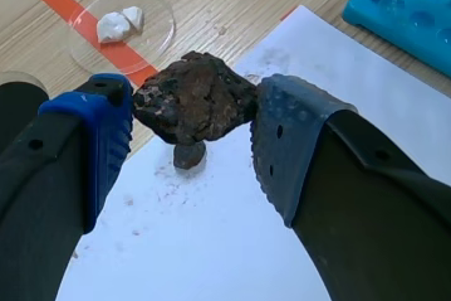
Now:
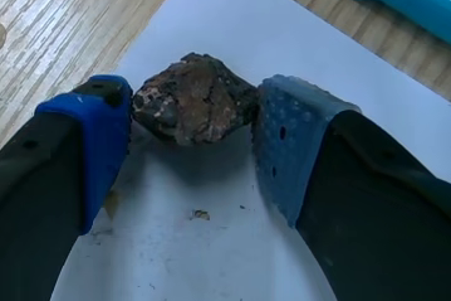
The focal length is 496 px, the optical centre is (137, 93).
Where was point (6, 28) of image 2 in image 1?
[226, 28]
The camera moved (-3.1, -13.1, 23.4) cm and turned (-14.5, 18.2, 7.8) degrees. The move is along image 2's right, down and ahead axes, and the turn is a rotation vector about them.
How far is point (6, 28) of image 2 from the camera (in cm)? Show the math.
Same point in image 1: (226, 28)
Lens distortion: small
Without the rotation = (226, 28) rotated by (14.5, -18.2, -7.8) degrees = (48, -109)
Parallax in y = -109 - 28 = -137 px
Pixels from centre = -109 - 93 = -202 px
Depth = (focal length * move down - pixels from centre * move ahead) / parallax = (496 * (-13.1) - (-202) * 23.4) / (-137) = (-6497.6 - (-4726.8)) / (-137) = -1770.8 / (-137) = 12.9 cm
